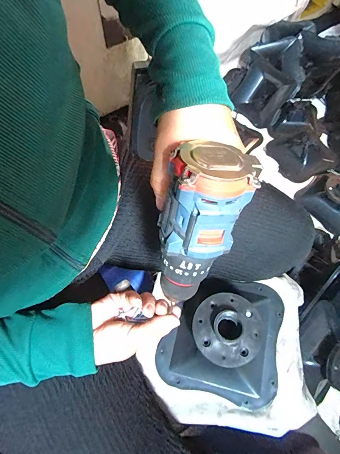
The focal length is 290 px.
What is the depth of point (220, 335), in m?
0.39
